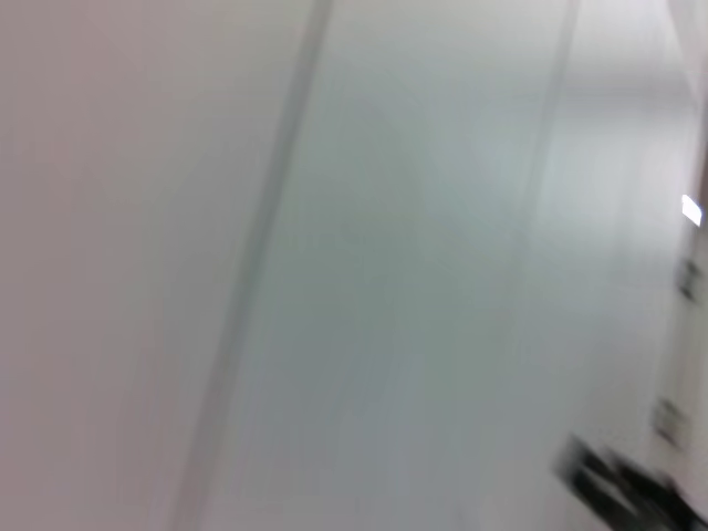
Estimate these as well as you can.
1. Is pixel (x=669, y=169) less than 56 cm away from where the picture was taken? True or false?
false
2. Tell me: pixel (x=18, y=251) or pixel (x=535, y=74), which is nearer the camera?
pixel (x=18, y=251)
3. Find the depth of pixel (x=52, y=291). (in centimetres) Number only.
27.7
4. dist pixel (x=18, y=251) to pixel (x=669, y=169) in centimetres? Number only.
108.0
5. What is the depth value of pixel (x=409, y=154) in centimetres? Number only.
48.3
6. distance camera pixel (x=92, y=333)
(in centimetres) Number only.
29.4
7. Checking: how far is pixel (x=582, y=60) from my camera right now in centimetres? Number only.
74.0
